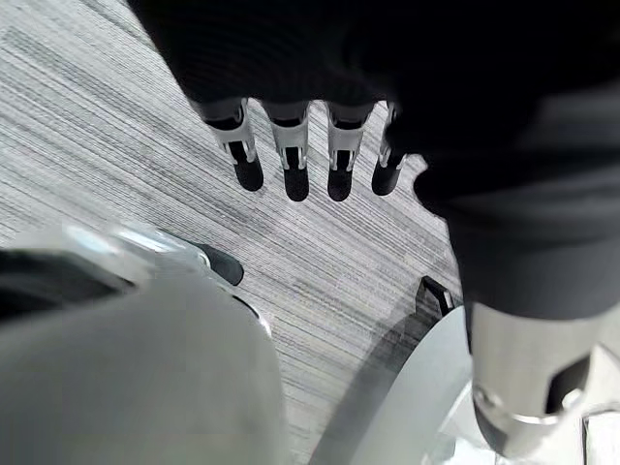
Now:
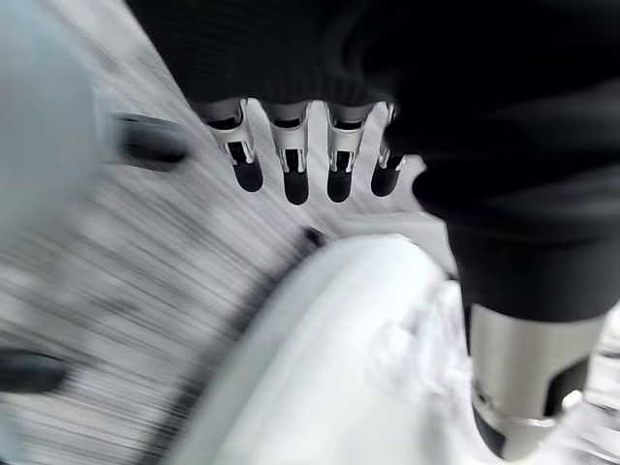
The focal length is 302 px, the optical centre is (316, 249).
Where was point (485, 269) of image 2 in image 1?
on the gripper
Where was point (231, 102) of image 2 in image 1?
on the gripper
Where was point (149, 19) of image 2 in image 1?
on the gripper
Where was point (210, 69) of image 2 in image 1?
on the gripper
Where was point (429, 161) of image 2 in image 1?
on the gripper
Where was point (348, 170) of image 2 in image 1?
on the gripper
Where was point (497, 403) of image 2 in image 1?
on the gripper
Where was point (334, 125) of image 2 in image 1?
on the gripper
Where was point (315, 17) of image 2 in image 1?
on the gripper
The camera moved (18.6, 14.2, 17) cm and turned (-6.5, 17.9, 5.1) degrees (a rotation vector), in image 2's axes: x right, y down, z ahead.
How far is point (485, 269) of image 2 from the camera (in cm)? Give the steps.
Same point in image 1: it moves with the camera, so can't triangulate
Depth ≈ 6.7 cm
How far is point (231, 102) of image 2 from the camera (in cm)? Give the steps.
Same point in image 1: it moves with the camera, so can't triangulate
Depth ≈ 9.5 cm
